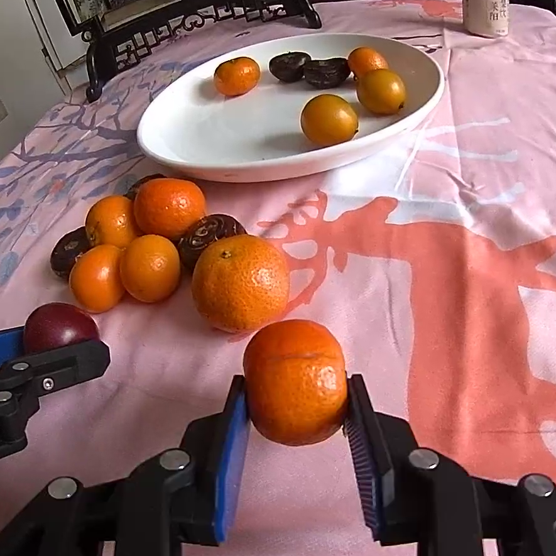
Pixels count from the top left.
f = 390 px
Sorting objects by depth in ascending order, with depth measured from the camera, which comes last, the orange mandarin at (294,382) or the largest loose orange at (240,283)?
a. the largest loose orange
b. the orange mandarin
a
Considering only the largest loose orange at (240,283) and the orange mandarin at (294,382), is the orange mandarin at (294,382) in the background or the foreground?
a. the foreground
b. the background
a
